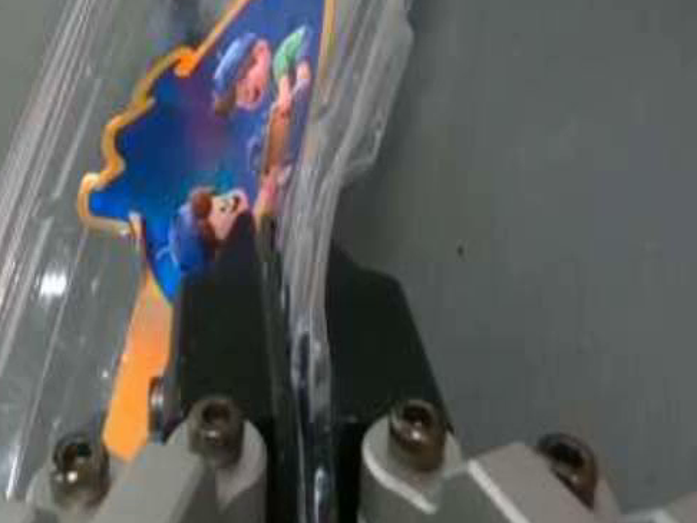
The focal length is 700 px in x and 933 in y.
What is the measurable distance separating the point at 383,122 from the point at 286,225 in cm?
3.6

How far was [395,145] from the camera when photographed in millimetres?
155

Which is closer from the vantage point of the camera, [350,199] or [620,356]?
[620,356]

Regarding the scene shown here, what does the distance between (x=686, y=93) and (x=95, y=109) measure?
0.16 m

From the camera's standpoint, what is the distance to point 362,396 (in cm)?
10.1

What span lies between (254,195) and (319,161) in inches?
0.56

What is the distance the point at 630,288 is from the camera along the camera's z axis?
0.405ft

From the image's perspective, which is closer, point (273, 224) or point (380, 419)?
point (380, 419)

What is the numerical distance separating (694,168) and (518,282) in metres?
0.03

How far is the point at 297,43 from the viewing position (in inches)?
6.12

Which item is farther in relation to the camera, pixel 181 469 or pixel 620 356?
pixel 620 356

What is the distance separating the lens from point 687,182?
5.01 inches

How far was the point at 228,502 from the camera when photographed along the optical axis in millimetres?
87

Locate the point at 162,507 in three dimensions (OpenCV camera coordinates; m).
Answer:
(-0.020, 0.020, 0.074)

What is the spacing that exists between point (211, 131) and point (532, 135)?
0.07 m

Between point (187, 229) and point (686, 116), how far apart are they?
9.4cm

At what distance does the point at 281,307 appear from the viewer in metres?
0.12

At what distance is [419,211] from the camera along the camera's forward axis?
146 millimetres

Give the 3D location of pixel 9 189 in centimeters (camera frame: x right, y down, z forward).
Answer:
(-11.3, -1.8, 21.4)

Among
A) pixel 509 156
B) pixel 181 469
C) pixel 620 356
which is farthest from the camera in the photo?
pixel 509 156

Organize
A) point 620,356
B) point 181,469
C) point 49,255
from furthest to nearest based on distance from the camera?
point 49,255, point 620,356, point 181,469

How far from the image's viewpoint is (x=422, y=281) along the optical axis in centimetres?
14.0

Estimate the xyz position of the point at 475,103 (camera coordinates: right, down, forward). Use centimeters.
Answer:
(2.5, -2.5, 15.2)
